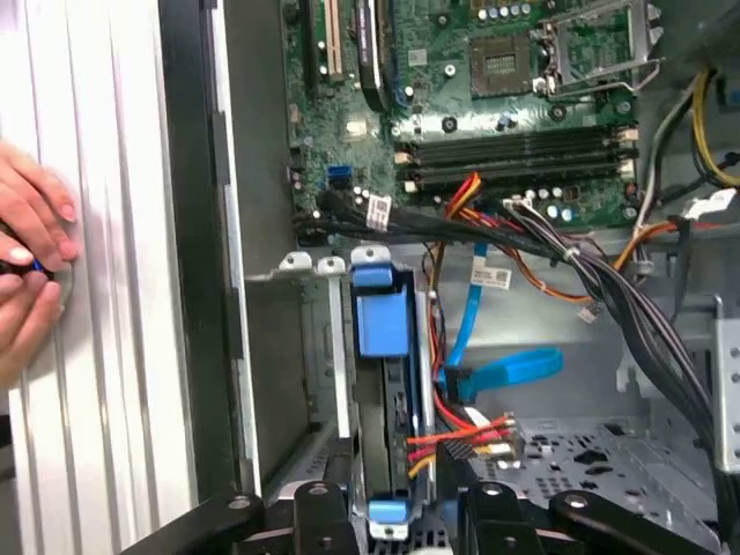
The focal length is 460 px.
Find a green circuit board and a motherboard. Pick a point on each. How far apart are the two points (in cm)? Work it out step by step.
Green circuit board: pixel (443, 39), depth ≈ 32.8 cm
Motherboard: pixel (414, 95), depth ≈ 33.2 cm
Gap in the image plane ≈ 4.4 cm
Depth gap = 33.2 - 32.8 = 0.4 cm
Distance = √(gap in the image plane² + depth gap²) = √(4.4² + 0.4²) = 4.4 cm
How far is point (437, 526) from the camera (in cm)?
21.3
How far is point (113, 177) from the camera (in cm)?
39.1
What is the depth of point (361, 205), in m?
0.334
